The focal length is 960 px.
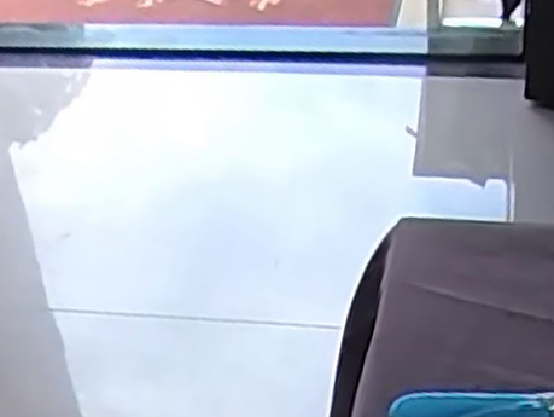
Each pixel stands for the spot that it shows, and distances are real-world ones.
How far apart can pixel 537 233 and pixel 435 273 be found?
6.7cm

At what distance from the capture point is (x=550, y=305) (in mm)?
518

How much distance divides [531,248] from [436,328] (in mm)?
84

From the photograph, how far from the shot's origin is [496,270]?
1.805 ft

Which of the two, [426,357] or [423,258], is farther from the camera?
[423,258]

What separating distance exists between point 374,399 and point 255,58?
1.465 metres

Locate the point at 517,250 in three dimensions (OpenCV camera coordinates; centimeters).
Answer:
(14.1, 2.5, 55.8)

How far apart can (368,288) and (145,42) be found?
58.85 inches

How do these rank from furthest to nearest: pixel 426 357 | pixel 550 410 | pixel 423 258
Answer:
pixel 423 258, pixel 426 357, pixel 550 410

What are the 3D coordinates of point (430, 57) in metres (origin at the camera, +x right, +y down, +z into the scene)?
(0.285, -0.281, 1.776)

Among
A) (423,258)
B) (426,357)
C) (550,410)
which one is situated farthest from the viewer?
(423,258)

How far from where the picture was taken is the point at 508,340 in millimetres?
500

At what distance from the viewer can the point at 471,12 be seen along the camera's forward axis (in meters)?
2.106

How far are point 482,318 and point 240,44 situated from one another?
144.0cm

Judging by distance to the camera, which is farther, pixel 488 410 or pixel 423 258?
pixel 423 258

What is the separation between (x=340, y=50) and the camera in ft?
6.024

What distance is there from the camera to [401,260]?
571 mm

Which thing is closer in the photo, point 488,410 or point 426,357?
point 488,410

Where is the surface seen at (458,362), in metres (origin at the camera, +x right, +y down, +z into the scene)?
(0.094, 0.080, 0.497)

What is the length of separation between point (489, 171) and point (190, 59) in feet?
2.076

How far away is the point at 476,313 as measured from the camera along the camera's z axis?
52.1 centimetres

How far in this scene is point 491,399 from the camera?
455 millimetres

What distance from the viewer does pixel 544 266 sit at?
1.794 feet
